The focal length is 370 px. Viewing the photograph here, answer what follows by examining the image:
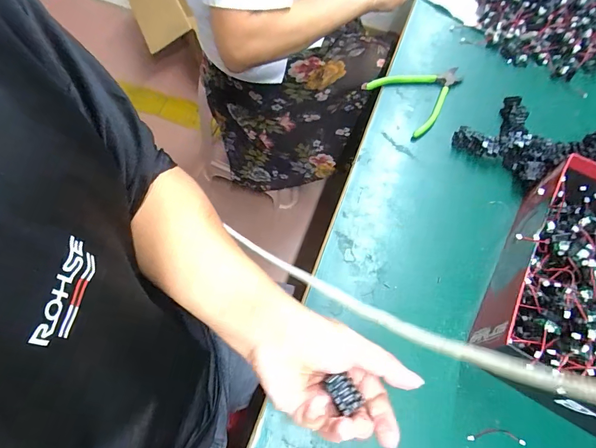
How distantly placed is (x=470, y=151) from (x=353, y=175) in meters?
0.16

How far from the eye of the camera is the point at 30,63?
0.20m

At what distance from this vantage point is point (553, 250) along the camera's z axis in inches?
14.27

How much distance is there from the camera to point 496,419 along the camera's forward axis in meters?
0.36

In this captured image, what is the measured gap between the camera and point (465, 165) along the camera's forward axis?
49.6 centimetres

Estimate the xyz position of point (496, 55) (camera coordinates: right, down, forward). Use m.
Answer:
(0.308, -0.261, 0.575)

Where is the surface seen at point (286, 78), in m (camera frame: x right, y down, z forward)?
(-0.025, -0.302, 0.769)

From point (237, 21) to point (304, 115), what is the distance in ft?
1.20

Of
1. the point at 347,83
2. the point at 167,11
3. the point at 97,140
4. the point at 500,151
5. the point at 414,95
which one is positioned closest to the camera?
the point at 97,140

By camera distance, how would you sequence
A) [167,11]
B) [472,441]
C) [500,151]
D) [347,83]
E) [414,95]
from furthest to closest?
[167,11]
[347,83]
[414,95]
[500,151]
[472,441]

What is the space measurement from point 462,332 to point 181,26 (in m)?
1.45

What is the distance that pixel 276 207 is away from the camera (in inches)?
48.47

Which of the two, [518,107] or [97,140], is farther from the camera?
[518,107]

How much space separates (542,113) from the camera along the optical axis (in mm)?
530

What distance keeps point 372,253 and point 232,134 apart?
680 millimetres

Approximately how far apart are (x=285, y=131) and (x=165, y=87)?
2.401ft

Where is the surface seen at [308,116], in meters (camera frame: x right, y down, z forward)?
(0.025, -0.254, 0.875)

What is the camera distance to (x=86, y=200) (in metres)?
0.24

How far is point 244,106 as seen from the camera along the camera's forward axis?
2.929 feet

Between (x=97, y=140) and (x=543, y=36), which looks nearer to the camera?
(x=97, y=140)

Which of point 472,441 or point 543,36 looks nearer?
point 472,441

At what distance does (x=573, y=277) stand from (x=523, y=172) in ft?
0.53

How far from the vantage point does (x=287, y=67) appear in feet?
2.48
